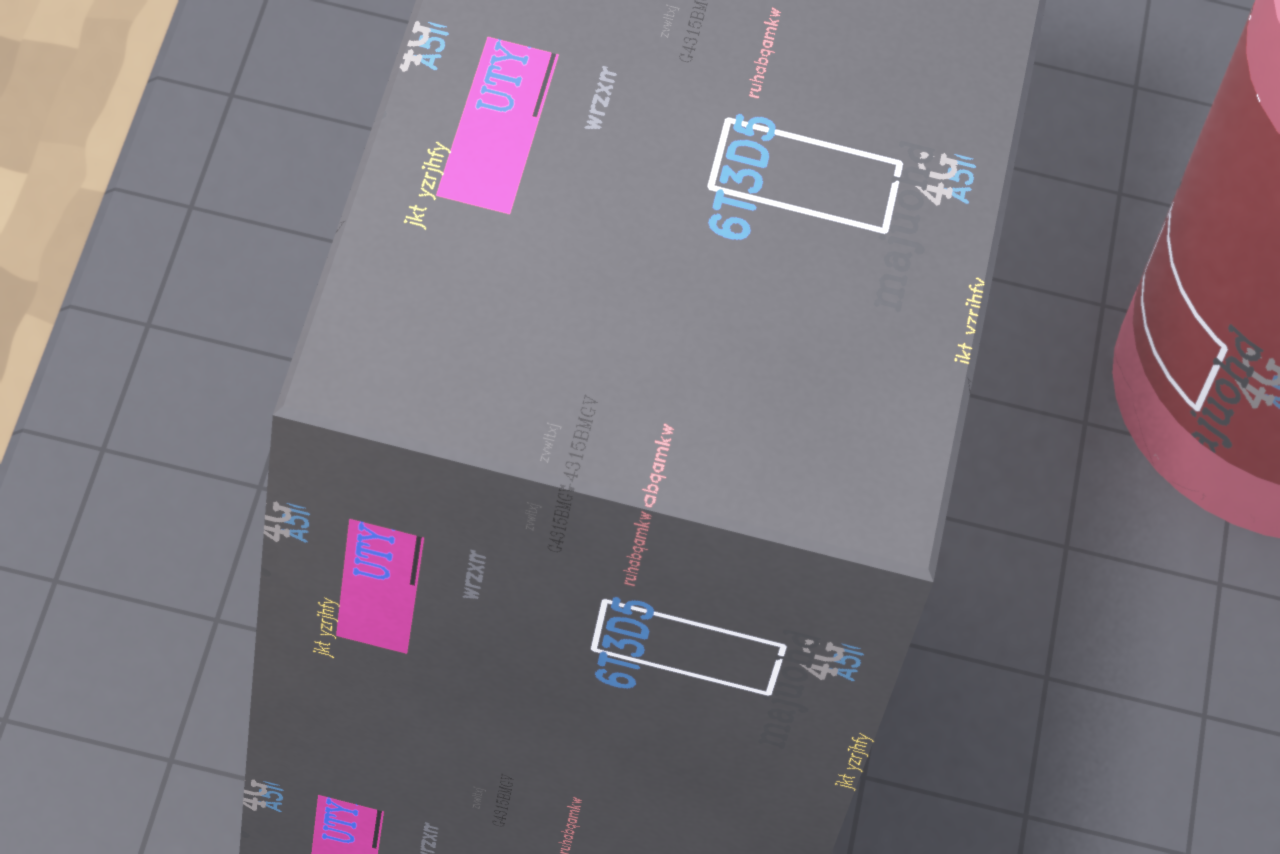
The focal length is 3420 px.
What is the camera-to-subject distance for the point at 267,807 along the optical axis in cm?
38.7

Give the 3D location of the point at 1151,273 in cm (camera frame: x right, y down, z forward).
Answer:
(8.9, -2.7, 59.5)

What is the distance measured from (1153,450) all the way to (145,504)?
0.177 m

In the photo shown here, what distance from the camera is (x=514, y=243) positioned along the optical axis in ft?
1.116

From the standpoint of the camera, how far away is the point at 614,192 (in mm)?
346

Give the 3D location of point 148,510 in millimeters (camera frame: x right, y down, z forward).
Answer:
(-82, 14, 573)

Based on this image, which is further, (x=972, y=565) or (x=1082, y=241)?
(x=1082, y=241)

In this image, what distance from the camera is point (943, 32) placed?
364 millimetres

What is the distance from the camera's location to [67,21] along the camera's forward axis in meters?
1.546

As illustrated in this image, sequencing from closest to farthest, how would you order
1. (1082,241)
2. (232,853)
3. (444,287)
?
(444,287) < (232,853) < (1082,241)

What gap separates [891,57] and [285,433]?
0.262ft

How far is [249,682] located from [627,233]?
231 mm

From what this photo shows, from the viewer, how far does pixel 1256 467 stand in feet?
1.926

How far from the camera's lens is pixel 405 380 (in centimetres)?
32.9

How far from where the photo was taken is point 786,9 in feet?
1.191

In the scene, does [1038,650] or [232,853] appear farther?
[1038,650]

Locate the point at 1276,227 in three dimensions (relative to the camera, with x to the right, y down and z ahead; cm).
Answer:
(10.2, -3.2, 54.7)

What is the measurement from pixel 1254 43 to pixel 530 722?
230 millimetres

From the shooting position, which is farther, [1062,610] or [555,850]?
[1062,610]

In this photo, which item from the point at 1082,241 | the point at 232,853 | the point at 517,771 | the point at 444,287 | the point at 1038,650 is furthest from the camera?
the point at 1082,241

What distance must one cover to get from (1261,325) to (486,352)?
0.849 ft

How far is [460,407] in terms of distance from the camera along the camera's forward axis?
0.328m

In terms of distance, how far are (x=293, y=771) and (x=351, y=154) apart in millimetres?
259
